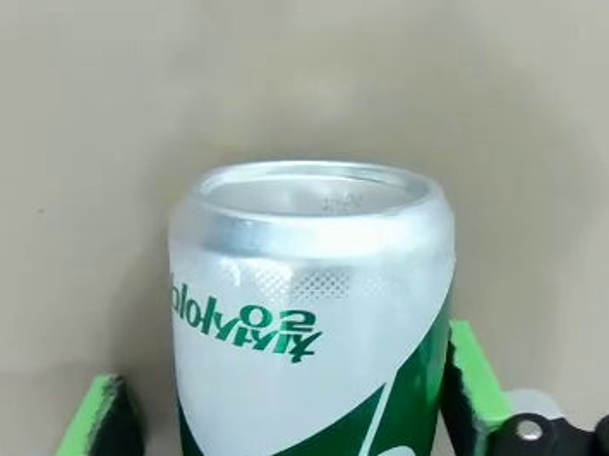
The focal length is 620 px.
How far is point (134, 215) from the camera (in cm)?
13.7
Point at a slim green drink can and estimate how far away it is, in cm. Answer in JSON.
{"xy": [313, 270], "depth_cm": 8.9}
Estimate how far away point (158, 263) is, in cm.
13.9
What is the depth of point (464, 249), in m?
0.14
